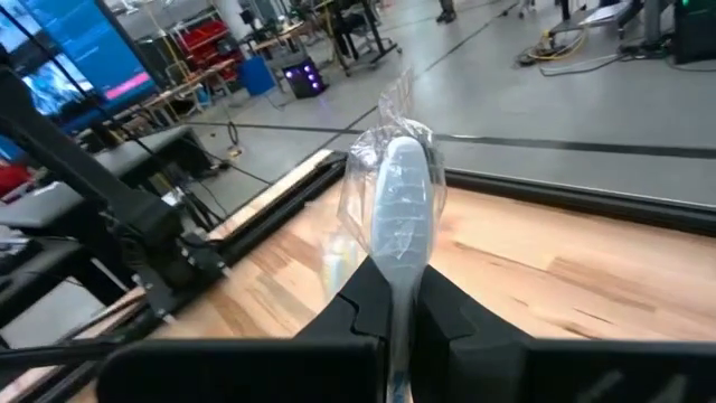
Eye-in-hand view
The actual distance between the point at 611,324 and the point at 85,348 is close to 63.8 centimeters.
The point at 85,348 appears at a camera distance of 50.5 centimeters.
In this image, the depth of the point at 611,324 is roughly 30.1 centimeters.
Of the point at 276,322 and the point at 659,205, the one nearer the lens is the point at 659,205.
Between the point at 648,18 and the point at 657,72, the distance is 46.0 centimeters.
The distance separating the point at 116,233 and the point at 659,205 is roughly 65.8 centimeters.
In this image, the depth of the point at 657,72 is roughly 221.5 centimeters.
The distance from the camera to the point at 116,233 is 50.7 centimeters.
